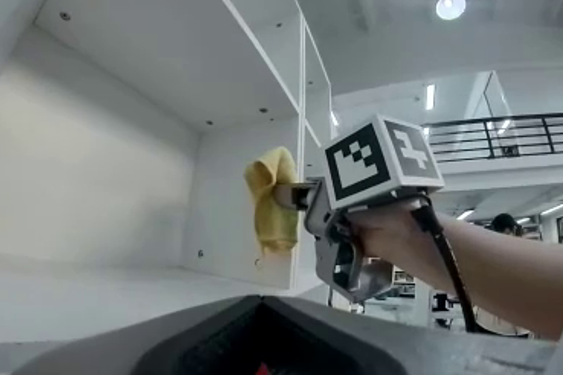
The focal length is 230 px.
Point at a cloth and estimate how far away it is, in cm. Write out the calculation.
Location: (269, 201)
Edge pixels: (267, 151), (282, 255)
Apparent size = √((282 − 267)² + (255 − 151)²) = 105 px
Actual size ≈ 15.4 cm
Depth = focal length × actual size / apparent size = 230 × 15.4 / 105 = 33.7 cm
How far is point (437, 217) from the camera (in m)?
0.166
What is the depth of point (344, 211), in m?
0.189
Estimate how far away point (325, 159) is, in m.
0.206
